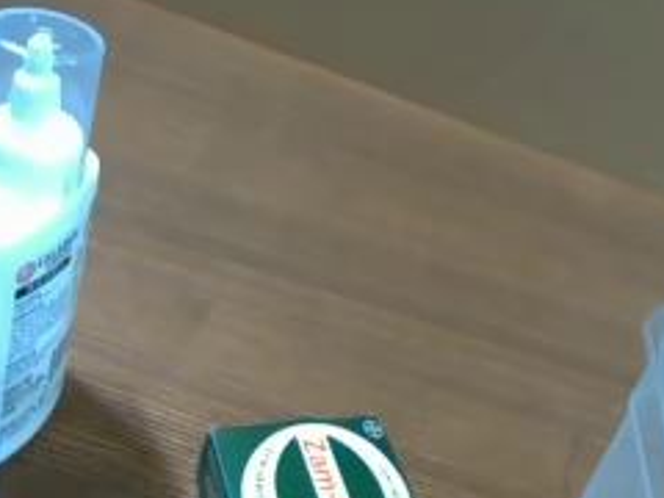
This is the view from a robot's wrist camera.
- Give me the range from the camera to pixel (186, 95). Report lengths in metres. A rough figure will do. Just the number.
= 0.53
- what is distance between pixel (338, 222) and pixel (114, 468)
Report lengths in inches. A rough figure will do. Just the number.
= 8
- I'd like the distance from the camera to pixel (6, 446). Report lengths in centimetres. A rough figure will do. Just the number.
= 29
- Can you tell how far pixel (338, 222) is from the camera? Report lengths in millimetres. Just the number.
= 468
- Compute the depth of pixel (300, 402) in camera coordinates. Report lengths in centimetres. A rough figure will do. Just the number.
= 35
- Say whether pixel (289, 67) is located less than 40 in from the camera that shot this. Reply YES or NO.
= YES
